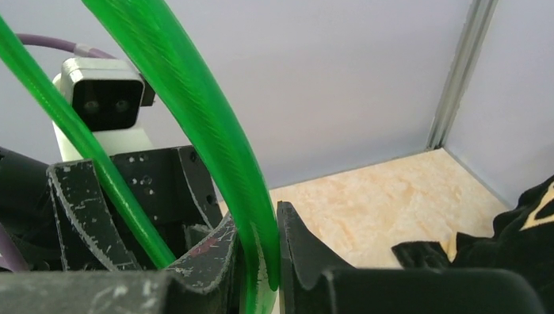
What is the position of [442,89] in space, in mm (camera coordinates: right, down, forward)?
(372, -150, 768)

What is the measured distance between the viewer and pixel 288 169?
2.536 ft

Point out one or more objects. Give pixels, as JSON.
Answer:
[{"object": "green cable", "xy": [182, 86]}]

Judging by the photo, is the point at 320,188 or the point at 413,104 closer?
the point at 320,188

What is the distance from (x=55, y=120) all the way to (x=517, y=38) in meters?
0.724

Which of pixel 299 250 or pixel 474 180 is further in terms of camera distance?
pixel 474 180

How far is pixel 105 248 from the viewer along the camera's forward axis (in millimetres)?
170

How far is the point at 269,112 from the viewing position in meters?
0.665

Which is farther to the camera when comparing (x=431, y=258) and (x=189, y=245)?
(x=431, y=258)

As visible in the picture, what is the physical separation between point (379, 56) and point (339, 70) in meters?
0.084

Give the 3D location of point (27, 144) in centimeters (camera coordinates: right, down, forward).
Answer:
(-40.9, -2.0, 55.6)

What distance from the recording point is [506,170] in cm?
68.7

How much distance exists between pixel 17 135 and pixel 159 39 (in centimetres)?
61.2

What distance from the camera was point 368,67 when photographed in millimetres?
669

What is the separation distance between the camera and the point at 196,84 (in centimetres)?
7.5

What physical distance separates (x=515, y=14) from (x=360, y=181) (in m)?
0.413

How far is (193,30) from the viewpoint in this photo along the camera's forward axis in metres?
0.527

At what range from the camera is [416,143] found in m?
0.856
